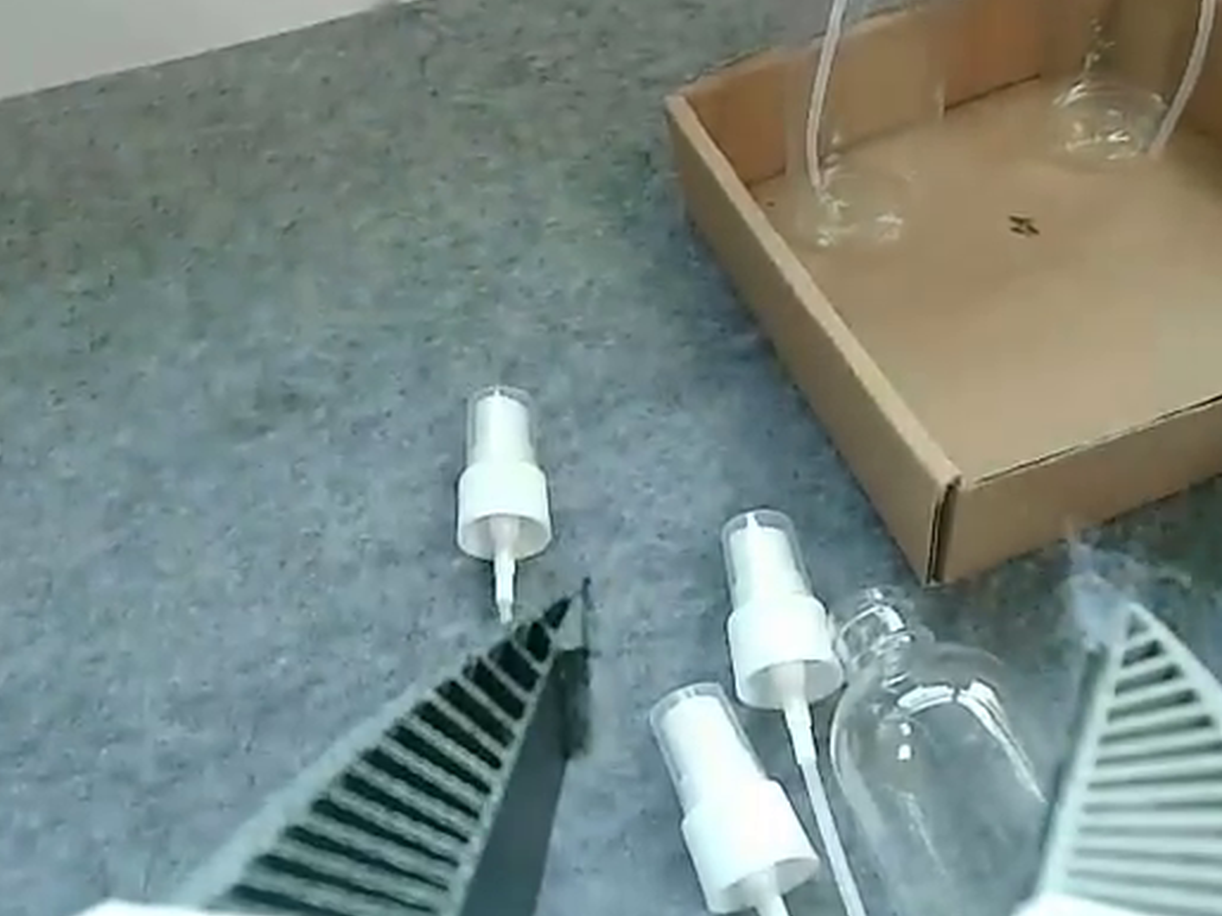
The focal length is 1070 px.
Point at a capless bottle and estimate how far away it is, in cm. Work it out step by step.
Position in the image: (931, 746)
Edges: (857, 828), (1035, 768)
Span in the image = sqrt((1035 - 857)**2 + (828 - 768)**2) = 188 px
True span ~ 3.8 cm
Distance from the camera = focal length * true span / span in the image = 1070 * 3.8 / 188 = 21.6 cm
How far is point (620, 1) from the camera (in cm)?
40.7
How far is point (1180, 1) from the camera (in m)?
0.307
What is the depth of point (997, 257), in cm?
30.2
